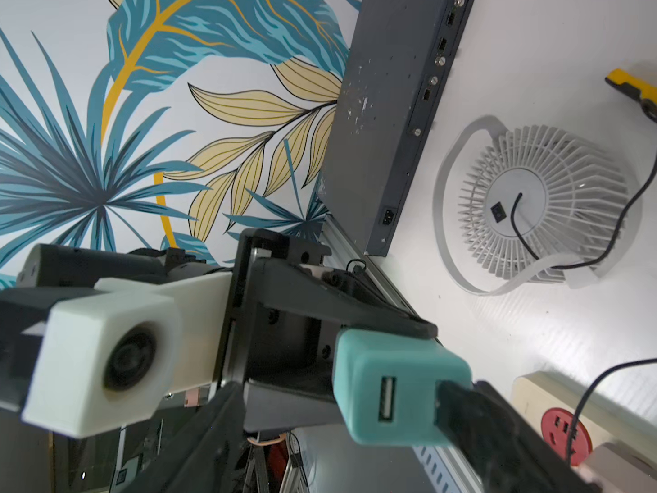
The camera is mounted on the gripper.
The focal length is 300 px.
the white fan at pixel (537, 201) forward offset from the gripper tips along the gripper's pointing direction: 6.4 inches
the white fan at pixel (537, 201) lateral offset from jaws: right 5.7 inches
